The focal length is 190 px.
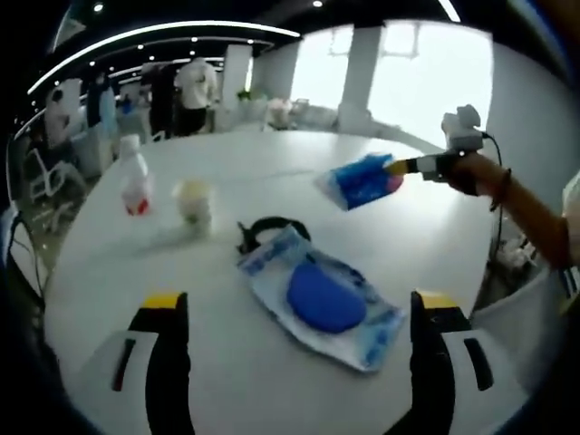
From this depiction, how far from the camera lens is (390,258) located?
0.308 m

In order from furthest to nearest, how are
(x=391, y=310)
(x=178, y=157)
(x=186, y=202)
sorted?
1. (x=178, y=157)
2. (x=186, y=202)
3. (x=391, y=310)

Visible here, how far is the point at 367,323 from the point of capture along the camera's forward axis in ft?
0.642

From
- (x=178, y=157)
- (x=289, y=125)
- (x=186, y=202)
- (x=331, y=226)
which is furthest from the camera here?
(x=289, y=125)

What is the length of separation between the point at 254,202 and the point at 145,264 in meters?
0.251

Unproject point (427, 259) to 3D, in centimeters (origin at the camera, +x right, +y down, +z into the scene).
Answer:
(26.0, 9.4, 31.5)

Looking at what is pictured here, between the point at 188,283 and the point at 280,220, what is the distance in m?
0.191

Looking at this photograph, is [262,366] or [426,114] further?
[426,114]

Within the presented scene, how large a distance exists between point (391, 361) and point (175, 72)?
2.935 meters

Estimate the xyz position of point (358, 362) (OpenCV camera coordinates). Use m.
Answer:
(0.063, 0.156, 0.148)

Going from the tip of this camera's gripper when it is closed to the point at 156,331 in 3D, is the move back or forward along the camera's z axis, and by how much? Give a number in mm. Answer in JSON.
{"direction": "back", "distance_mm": 70}

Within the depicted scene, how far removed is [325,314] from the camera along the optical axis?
0.199 m

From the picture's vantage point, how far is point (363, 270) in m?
0.281

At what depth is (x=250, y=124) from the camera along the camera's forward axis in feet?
6.665

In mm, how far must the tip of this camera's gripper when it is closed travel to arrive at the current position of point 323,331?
104

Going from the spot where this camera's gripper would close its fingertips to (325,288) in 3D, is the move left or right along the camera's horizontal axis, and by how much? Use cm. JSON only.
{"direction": "right", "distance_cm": 3.8}

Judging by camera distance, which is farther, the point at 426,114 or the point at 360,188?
the point at 426,114

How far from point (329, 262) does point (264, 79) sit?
20.203ft

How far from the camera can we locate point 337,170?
29.2 cm

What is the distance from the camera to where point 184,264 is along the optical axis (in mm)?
237

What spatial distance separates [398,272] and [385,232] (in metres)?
0.111

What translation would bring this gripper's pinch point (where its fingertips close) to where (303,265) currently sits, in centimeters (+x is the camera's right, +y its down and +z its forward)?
(1.0, 2.1, 13.0)

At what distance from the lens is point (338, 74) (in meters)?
2.710

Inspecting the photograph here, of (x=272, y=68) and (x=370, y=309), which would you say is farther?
(x=272, y=68)

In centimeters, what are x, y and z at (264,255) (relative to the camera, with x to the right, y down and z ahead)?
(-4.4, 5.5, 24.4)

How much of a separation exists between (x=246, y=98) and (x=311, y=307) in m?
3.613

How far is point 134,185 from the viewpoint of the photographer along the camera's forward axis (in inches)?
7.58
